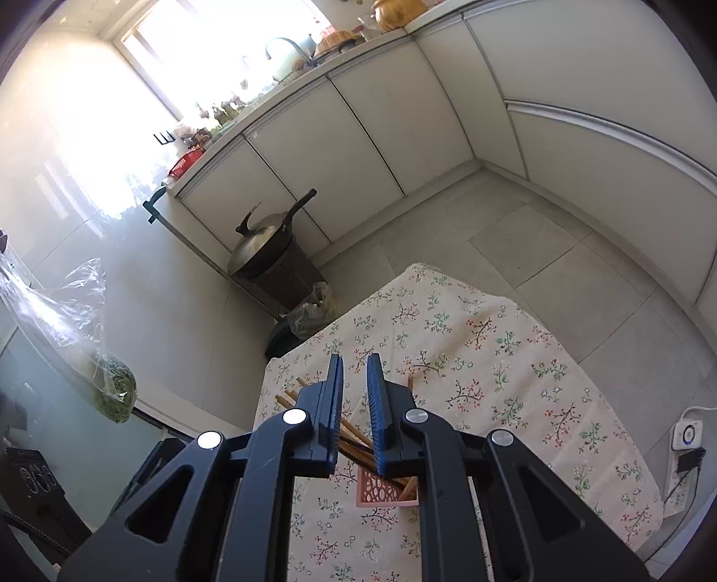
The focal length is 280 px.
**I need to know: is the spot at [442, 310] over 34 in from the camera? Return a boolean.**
False

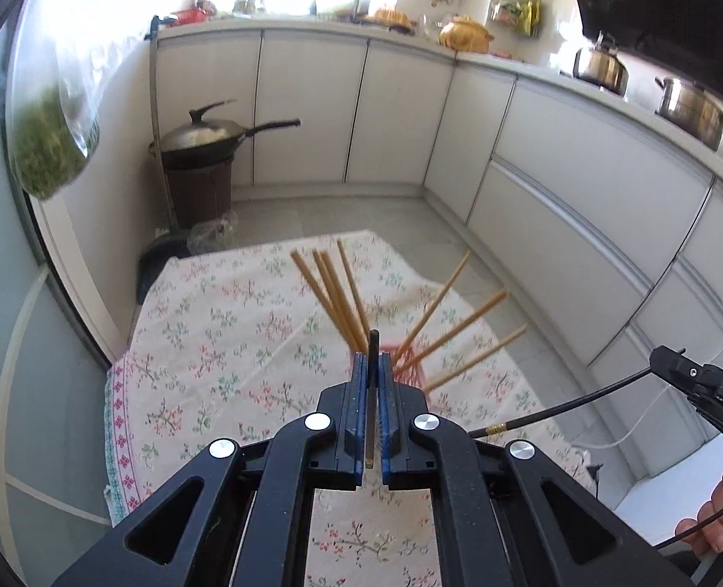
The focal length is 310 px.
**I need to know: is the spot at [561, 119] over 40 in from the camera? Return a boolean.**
False

